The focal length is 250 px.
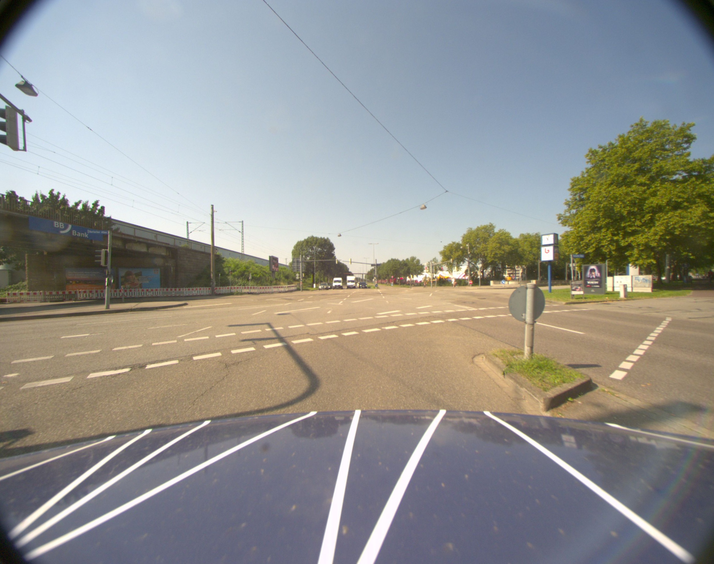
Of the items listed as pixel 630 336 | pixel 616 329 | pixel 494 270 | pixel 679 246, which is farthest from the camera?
pixel 494 270

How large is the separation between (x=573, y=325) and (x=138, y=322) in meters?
17.0

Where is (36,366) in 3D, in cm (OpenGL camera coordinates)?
(-662, -169, -515)

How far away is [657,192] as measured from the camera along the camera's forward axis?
24.7m

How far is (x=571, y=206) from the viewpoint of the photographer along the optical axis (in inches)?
1187

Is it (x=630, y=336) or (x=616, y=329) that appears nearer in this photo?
(x=630, y=336)

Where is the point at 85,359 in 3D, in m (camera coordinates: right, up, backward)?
(-6.15, -1.68, -5.65)

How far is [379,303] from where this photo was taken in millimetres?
16600

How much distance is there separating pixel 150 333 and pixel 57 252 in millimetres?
30875

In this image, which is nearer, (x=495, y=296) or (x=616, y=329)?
(x=616, y=329)

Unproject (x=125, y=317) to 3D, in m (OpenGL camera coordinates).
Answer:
(-11.32, -1.61, -12.20)

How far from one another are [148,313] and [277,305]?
6.69 metres

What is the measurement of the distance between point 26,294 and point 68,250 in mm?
5714

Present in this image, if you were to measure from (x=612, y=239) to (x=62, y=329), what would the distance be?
42844mm

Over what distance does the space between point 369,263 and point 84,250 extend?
133ft

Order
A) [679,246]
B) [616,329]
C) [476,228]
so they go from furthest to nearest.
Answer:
[476,228] → [679,246] → [616,329]

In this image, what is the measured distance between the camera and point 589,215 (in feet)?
86.0

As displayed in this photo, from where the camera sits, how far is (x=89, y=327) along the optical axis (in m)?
9.66

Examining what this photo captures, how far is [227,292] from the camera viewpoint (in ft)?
110

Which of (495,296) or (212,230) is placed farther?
(212,230)

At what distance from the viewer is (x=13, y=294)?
22758 mm

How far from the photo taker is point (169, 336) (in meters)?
7.75

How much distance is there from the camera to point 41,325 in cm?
1047
